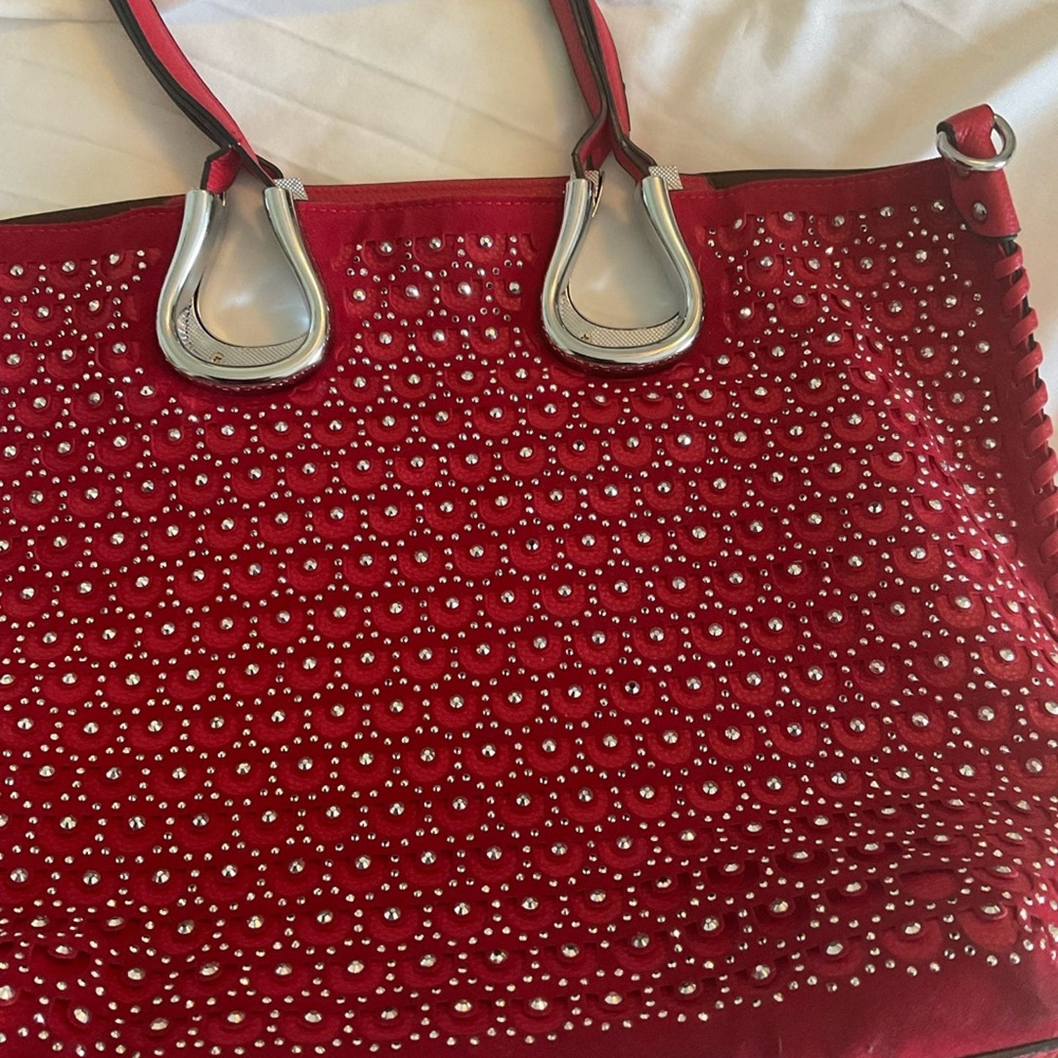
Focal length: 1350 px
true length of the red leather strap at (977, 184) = 4.3 centimetres.
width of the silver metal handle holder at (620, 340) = 5.1 centimetres.
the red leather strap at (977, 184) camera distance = 44.0 centimetres.
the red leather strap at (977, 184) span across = 1.7 centimetres.
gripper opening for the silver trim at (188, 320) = 5.5 centimetres.
